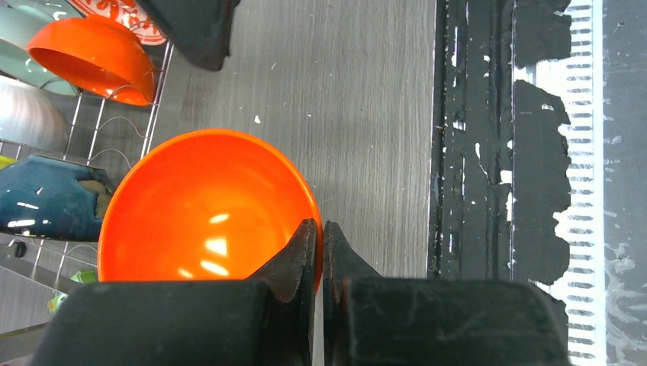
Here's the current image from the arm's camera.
### I need to know which is nearer the camera, the orange bowl near (197, 206) or the point at (362, 139).
orange bowl near (197, 206)

### Not the pixel distance, the real one: how far is the orange bowl near (197, 206) from the point at (72, 196) in centimeters? No need to be exact. Number only.
18

### how far apart the point at (297, 174) and the point at (362, 139)
Use centimeters. No need to be exact. Number only.
20

### Please determine whether the point at (297, 174) is closer to the camera than the point at (334, 124).
Yep

### I'm trying to tell which is farther from the camera, the point at (72, 196) or the point at (86, 103).
point at (86, 103)

### In this picture, how far from the camera is the point at (128, 242) in centimeters? No need to be exact. Number only.
17

### Is the point at (391, 96) less than 71 centimetres away from where the picture was taken?
Yep

